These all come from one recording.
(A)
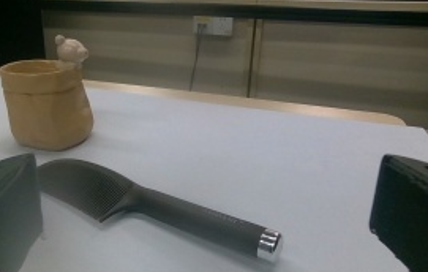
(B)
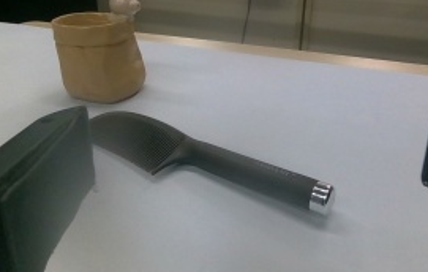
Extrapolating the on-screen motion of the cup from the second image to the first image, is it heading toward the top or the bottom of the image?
the bottom
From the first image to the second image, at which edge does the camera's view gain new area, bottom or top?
bottom
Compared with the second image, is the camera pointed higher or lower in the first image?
higher
